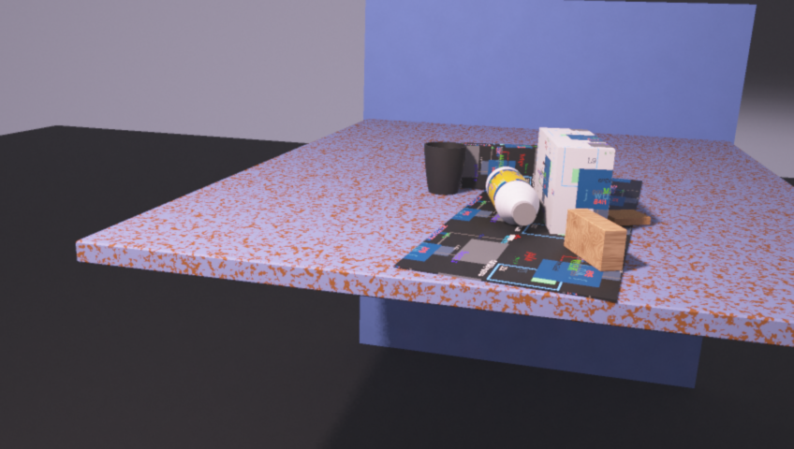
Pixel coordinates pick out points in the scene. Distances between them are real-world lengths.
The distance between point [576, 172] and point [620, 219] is 11.9 cm.
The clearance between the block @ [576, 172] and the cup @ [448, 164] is 11.3 cm.
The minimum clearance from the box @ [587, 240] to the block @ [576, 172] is 4.7 cm.
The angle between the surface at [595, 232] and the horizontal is 89°.
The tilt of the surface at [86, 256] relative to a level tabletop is 89°.
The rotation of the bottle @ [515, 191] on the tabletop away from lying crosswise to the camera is 90°.
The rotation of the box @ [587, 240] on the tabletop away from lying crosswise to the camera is 78°.
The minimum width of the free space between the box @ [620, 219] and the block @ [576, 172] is 1.0 cm.
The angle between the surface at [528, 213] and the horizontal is 90°.
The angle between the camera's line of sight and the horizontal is 16°.
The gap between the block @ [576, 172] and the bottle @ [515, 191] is 1.2 cm.
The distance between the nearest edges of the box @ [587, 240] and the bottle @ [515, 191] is 5.0 cm.
